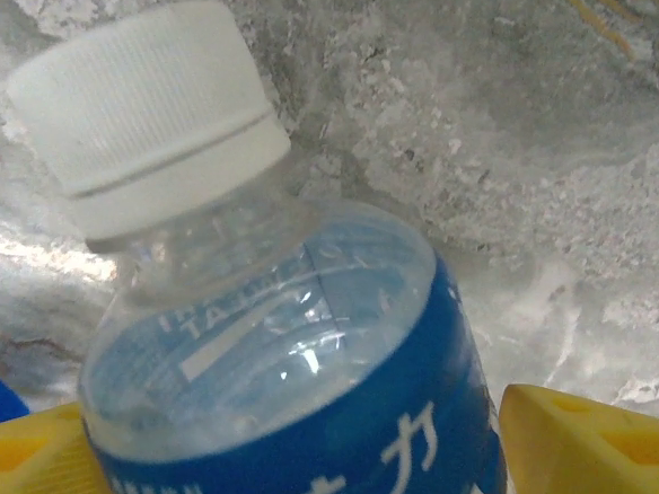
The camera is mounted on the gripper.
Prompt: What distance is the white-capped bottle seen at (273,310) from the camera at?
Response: 0.065 metres

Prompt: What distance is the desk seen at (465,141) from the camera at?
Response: 0.097 metres

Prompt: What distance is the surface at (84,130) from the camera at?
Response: 0.076 metres

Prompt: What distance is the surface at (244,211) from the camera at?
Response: 0.083 metres

